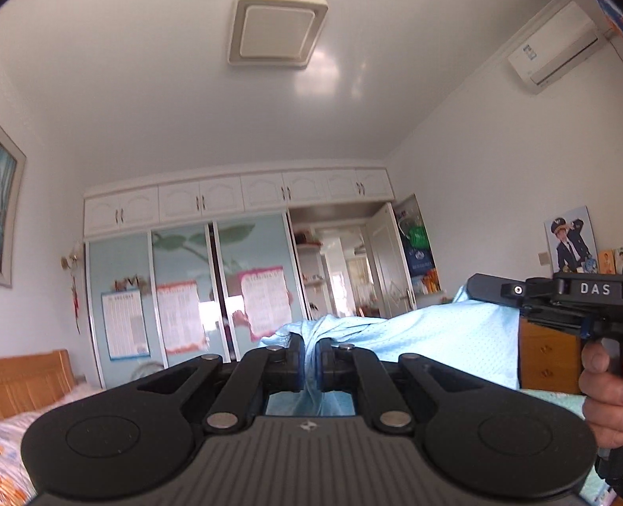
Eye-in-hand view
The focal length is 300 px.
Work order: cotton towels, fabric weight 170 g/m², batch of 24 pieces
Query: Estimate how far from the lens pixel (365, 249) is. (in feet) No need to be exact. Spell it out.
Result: Thirteen feet
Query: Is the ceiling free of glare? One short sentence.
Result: No, there's a bright reflection on the ceiling next to the light fitting.
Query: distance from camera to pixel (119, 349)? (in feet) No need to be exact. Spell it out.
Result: Seven feet
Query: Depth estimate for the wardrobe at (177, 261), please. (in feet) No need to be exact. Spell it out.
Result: Eight feet
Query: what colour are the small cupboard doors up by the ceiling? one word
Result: White
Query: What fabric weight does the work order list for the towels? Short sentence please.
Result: The work order lists a fabric weight of 170 g/m².
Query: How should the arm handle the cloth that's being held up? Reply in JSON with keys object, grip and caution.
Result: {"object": "light blue cloth", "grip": "pinch a fold or edge between the jaws", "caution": "lift slowly and keep it from snagging on the gripper joints"}
